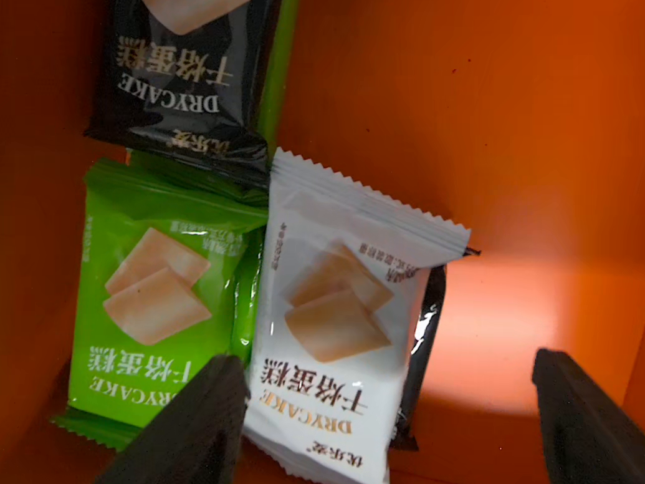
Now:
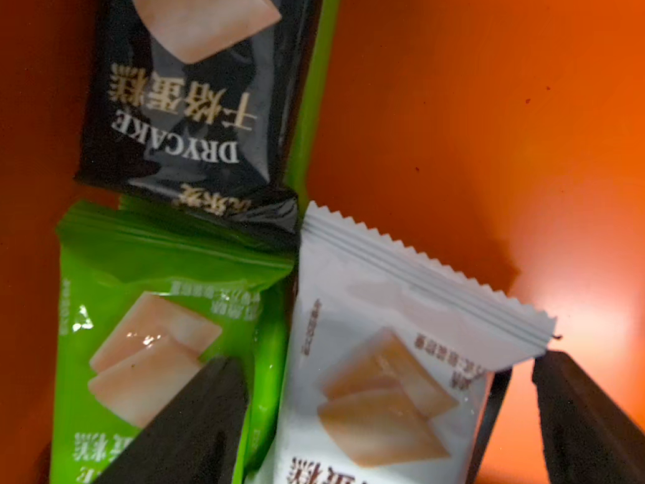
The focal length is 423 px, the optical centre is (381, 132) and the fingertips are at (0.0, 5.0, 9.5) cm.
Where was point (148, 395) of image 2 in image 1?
[151, 317]
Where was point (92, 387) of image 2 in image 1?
[106, 307]
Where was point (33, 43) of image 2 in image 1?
[60, 19]
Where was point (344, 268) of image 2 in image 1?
[305, 199]
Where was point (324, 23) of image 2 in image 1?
[287, 6]
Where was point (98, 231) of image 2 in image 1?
[116, 180]
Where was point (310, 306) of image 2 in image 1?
[277, 229]
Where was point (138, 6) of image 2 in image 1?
out of view
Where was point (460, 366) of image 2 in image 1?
[394, 264]
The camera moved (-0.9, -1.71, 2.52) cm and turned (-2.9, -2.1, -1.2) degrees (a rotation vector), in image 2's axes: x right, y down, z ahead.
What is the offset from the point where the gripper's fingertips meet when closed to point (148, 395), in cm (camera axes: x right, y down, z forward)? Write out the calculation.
In image 1: (151, 317)
Lens distortion: small
Corrected for the turn = (151, 317) rotated by (2.9, 2.1, 1.2) degrees = (172, 284)
Parallax in y = 284 - 395 = -111 px
Pixels from centre = 284 - 132 = 152 px
Depth = (focal length * move down - pixels from centre * move ahead) / parallax = (423 * (-1.71) - 152 * 2.52) / (-111) = (-723.33 - 383.04) / (-111) = -1106.37 / (-111) = 10.0 cm
Right of the camera ~ -5.5 cm
Down from the camera ~ 5.8 cm
Offset = (right, down, depth) - fingertips = (-5.5, 5.8, 10.0) - (0.0, 5.0, 9.5) = (-5.5, 0.8, 0.5) cm
Is that point where the fingertips would close? no
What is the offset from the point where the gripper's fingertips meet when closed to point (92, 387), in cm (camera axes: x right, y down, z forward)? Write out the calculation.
In image 1: (106, 307)
Lens distortion: small
Corrected for the turn = (106, 307) rotated by (2.9, 2.1, 1.2) degrees = (129, 273)
Parallax in y = 273 - 387 = -114 px
Pixels from centre = 273 - 132 = 141 px
Depth = (focal length * move down - pixels from centre * move ahead) / parallax = (423 * (-1.71) - 141 * 2.52) / (-114) = (-723.33 - 355.32) / (-114) = -1078.65 / (-114) = 9.5 cm
Right of the camera ~ -6.5 cm
Down from the camera ~ 5.4 cm
Offset = (right, down, depth) - fingertips = (-6.5, 5.4, 9.5) - (0.0, 5.0, 9.5) = (-6.5, 0.4, 0.0) cm
Is that point where the fingertips would close? no
